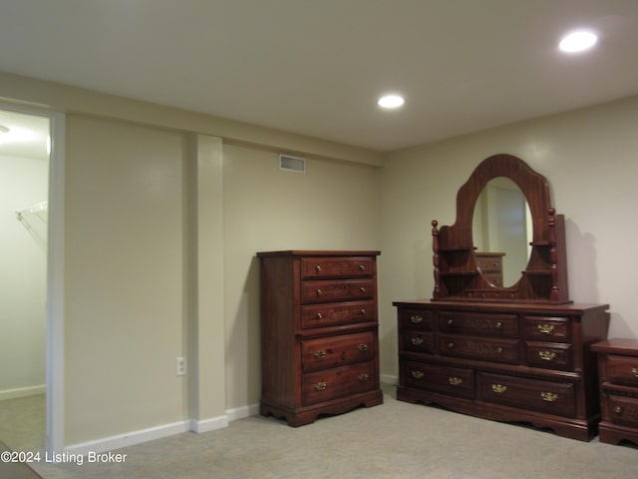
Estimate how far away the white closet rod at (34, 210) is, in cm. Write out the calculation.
Edge pixels: (15, 212), (47, 213)
Physical size ≈ 30.4 cm
Size in the image = √((47 - 15)² + (213 - 212)²) = 32 px
Focal length ≈ 480 px
Distance from the camera = focal length × physical size / size in the image = 480 × 30.4 / 32 = 456.0 cm
